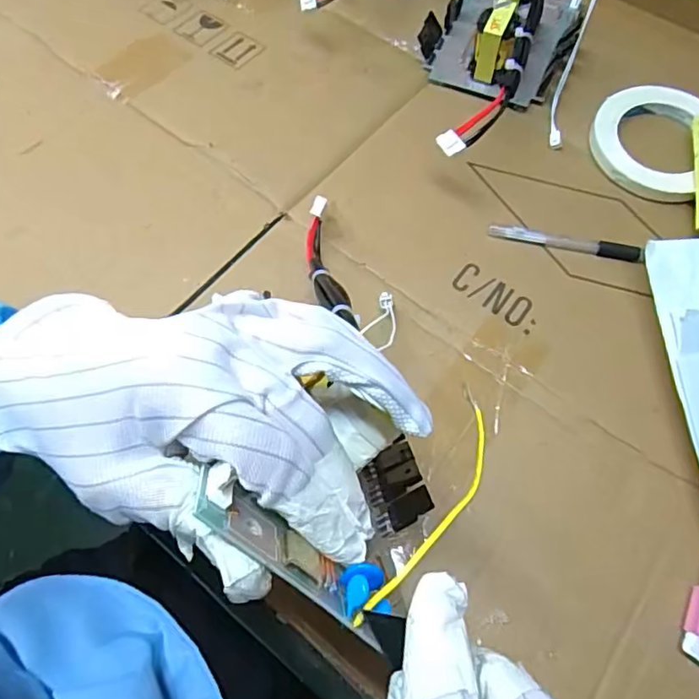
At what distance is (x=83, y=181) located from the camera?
0.447m

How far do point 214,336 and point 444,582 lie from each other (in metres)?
0.108

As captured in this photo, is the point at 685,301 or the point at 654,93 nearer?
the point at 685,301

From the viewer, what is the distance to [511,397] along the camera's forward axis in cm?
35.9

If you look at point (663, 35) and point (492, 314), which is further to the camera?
point (663, 35)

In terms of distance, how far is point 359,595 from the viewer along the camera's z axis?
0.635ft

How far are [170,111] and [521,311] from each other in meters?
0.334

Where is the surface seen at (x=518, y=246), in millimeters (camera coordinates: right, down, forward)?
(127, -77, 403)

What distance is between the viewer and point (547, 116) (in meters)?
0.452

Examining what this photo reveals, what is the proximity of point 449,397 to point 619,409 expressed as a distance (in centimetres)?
11.1

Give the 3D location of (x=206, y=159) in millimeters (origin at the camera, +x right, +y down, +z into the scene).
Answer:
(-115, -155, 445)

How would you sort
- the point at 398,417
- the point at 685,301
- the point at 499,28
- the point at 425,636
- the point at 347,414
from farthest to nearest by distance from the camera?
1. the point at 499,28
2. the point at 685,301
3. the point at 347,414
4. the point at 398,417
5. the point at 425,636

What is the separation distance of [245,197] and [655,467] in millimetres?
342

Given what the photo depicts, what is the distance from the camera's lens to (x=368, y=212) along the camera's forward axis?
416 millimetres

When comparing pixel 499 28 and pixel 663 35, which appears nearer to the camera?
pixel 499 28

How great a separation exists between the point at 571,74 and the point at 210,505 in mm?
479

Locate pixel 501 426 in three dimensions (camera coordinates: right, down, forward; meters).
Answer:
(0.097, 0.049, 0.353)

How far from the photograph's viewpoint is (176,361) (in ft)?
0.591

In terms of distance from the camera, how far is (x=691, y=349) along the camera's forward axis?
1.121 ft

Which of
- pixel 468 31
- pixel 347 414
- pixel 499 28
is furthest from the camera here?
pixel 468 31

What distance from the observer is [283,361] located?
207 millimetres

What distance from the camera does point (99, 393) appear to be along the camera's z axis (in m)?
0.187

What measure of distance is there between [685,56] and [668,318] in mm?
323
